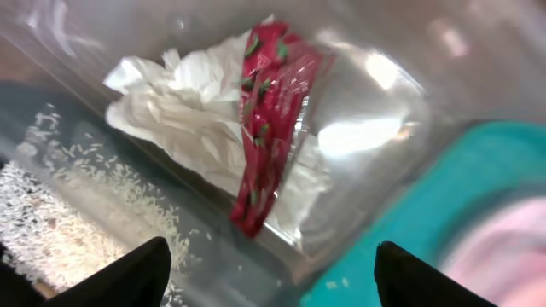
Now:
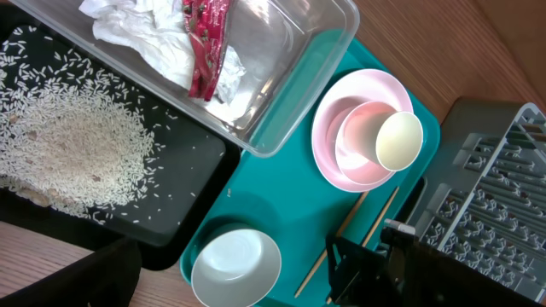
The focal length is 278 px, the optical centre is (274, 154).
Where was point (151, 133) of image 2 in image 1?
[185, 240]
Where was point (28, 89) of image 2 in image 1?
[55, 169]
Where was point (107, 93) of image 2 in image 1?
[138, 183]
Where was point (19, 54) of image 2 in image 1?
[50, 129]
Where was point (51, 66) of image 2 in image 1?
[81, 144]
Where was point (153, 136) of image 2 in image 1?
[187, 245]
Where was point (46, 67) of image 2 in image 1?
[75, 146]
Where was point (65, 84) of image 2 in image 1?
[92, 168]
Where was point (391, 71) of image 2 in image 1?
out of view
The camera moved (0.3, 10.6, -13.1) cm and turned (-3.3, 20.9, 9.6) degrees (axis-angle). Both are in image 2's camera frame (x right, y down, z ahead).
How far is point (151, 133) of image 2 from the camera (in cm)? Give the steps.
In image 1: (185, 240)
Lens distortion: small
Without the rotation = (185, 240) rotated by (3.3, -20.9, -9.6) degrees = (75, 264)
Shift in y = 264 - 133 = 131 px
Pixels from centre = 264 - 154 = 110 px
Depth = (focal length · move down - pixels from centre · move ahead) / shift = (278 · 10.6 - 110 · (-13.1)) / 131 = (2946.8 - (-1441)) / 131 = 4387.8 / 131 = 33.5 cm
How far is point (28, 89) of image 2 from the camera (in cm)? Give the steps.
In image 1: (55, 169)
Lens distortion: small
Without the rotation = (55, 169) rotated by (3.3, -20.9, -9.6) degrees = (-178, 223)
Shift in x = -178 - 28 = -206 px
Pixels from centre = -178 - 274 = -452 px
Depth = (focal length · move right - pixels from centre · move ahead) / shift = (278 · 0.3 - (-452) · (-13.1)) / (-206) = (83.4 - 5921.2) / (-206) = -5837.8 / (-206) = 28.3 cm
